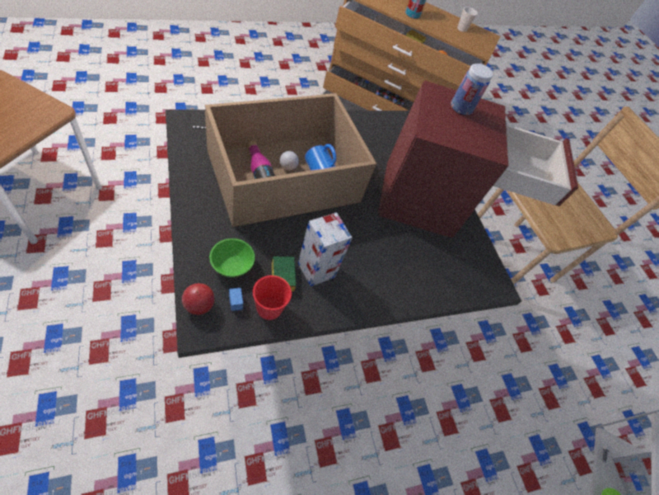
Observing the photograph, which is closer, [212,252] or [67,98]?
[212,252]

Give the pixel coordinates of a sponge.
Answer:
[285, 270]

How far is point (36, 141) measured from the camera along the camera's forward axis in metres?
1.574

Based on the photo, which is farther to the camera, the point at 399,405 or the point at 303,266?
the point at 399,405

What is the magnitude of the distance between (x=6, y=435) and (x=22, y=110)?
1.196m

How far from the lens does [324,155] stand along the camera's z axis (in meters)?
1.267

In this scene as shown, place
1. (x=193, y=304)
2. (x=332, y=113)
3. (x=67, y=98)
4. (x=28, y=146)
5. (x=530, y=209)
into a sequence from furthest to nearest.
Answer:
1. (x=67, y=98)
2. (x=530, y=209)
3. (x=28, y=146)
4. (x=332, y=113)
5. (x=193, y=304)

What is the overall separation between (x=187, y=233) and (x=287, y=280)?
0.300 m

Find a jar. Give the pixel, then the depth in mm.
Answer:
(472, 89), 1044 mm

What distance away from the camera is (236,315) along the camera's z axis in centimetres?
101.7

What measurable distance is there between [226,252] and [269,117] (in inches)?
17.52

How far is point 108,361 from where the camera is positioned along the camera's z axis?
1623 mm

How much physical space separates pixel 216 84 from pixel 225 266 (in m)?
1.940

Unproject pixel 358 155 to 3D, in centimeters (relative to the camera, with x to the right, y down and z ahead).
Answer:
(8.5, -26.8, 122.0)

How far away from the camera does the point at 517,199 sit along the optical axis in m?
1.921

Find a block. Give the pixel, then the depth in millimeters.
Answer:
[236,299], 1002 millimeters

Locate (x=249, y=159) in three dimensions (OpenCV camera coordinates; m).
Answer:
(-0.249, -0.273, 1.298)

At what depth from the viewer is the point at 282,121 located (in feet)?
4.246

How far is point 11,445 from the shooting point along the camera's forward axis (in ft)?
4.654

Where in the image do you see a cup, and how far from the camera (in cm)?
(271, 296), 105.4 cm

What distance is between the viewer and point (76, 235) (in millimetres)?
1884
